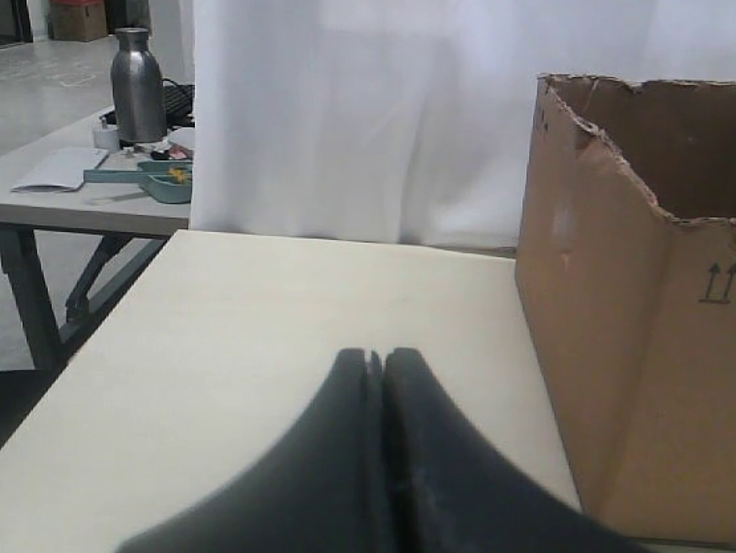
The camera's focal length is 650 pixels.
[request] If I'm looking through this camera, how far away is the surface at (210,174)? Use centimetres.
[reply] 68.9 cm
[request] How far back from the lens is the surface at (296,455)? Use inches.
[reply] 3.2 in
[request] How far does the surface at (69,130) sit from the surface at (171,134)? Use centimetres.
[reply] 21.3 cm
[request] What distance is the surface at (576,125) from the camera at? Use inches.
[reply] 15.3 in
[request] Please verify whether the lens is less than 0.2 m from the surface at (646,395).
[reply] no
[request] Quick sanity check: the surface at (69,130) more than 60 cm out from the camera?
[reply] yes
